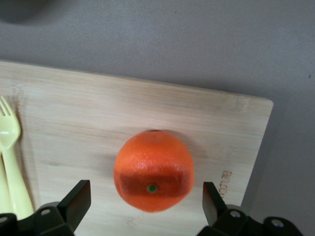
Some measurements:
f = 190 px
Planning a pinch grasp: is the orange near [153, 170] narrower than the 3.7 centimetres finger gap? Yes or no? Answer: no
From the camera's point of view, is the orange near [153, 170] or the pale yellow fork near [9, 167] farther away? Answer: the pale yellow fork
